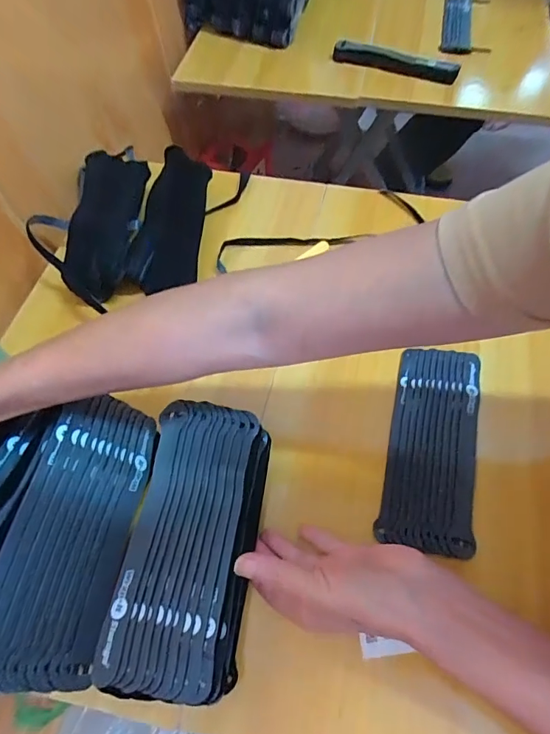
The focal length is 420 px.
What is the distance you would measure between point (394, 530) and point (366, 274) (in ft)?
0.73

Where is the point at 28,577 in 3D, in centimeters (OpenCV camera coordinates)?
(-16.3, 14.2, 28.4)

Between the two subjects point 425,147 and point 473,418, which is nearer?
point 473,418

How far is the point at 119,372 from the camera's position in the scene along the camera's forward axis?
0.925ft

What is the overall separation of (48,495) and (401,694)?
29.2cm

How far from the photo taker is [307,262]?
25.2 cm

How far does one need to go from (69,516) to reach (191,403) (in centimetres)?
12.1

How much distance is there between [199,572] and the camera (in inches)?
11.31

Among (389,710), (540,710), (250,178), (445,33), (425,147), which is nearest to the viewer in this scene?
(540,710)

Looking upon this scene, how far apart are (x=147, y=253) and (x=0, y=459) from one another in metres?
0.28

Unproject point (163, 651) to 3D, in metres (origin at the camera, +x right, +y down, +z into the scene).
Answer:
(-0.071, 0.184, 0.262)

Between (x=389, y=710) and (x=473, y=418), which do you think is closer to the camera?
(x=389, y=710)

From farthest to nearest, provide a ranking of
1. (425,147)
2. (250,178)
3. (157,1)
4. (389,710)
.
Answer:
(425,147), (157,1), (250,178), (389,710)

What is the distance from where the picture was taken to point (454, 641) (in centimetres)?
21.2

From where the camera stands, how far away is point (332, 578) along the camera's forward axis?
0.24 m

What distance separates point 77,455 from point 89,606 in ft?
0.35

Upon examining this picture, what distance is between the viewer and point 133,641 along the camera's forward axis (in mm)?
267

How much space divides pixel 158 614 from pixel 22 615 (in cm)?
8.4

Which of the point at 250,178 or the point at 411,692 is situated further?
the point at 250,178

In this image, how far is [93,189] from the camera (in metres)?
0.53

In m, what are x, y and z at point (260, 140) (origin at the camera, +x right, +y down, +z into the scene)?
(-0.026, -0.516, 1.040)

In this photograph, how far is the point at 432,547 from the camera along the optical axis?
32.4cm

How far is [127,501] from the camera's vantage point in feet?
1.12
